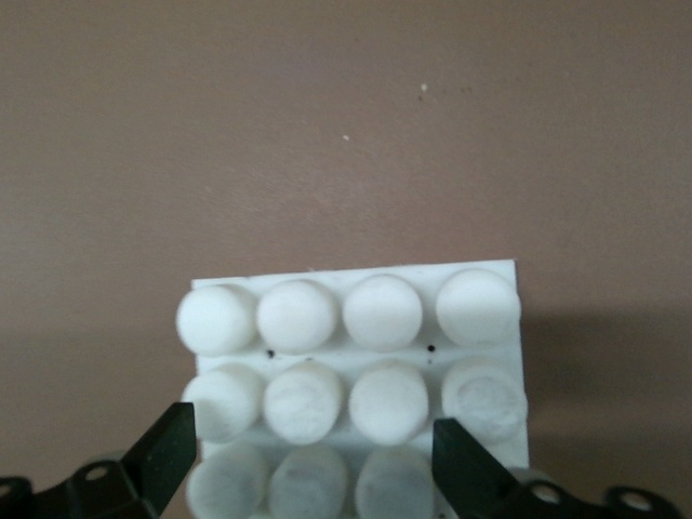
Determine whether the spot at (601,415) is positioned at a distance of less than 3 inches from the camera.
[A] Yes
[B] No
B
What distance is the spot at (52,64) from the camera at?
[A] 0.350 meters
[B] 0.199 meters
B
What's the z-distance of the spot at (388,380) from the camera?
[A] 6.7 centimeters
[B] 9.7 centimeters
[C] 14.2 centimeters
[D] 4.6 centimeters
C
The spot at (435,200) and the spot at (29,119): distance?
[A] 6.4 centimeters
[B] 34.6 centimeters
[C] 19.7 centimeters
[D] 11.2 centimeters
C
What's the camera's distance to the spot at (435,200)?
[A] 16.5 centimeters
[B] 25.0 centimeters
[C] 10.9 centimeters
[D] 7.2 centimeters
A
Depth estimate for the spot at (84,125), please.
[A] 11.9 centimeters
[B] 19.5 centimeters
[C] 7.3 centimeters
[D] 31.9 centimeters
B
